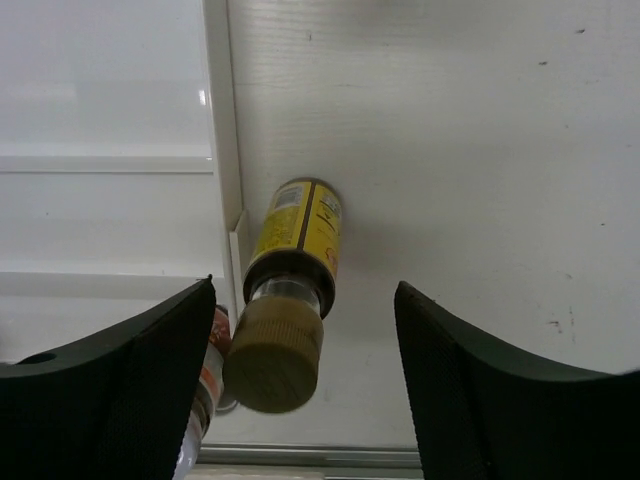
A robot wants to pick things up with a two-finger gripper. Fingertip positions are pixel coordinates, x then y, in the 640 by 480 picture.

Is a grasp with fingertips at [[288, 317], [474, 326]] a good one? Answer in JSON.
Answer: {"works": false, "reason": "finger_hits_object"}

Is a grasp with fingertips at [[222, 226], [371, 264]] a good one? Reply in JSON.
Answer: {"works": false, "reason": "slips"}

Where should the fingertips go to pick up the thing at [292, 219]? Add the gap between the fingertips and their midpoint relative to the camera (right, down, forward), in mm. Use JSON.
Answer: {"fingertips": [[214, 293], [354, 322]], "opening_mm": 50, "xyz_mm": [-12, 22, 138]}

